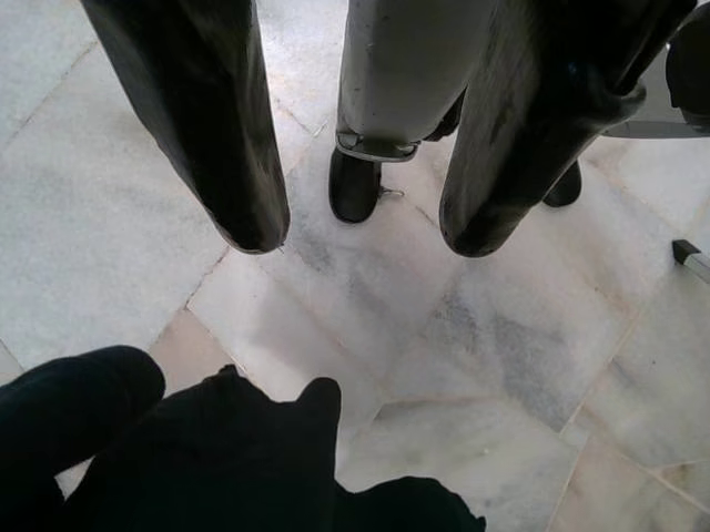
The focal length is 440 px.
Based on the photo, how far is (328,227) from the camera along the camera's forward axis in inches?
24.89

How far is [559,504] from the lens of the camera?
0.64 m

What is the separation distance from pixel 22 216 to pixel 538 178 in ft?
2.45

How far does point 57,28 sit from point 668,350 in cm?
101.3

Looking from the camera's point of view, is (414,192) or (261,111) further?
(414,192)

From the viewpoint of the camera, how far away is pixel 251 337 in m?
0.62

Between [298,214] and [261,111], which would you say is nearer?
[261,111]

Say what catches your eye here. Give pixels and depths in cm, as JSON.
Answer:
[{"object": "marble floor", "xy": [533, 334], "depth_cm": 64.6}]

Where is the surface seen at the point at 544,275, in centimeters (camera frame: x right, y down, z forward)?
(28.4, 0.7, 64.9)

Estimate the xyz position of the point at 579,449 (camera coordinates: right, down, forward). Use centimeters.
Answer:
(33.8, 26.7, 64.7)

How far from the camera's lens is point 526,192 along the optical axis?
0.237 feet

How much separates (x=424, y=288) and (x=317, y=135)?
27.0 centimetres

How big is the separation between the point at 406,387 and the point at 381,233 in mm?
226

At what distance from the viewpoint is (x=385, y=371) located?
631 millimetres

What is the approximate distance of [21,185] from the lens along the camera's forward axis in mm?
624

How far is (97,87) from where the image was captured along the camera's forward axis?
62.7 cm

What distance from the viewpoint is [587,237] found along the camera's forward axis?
65.2 centimetres
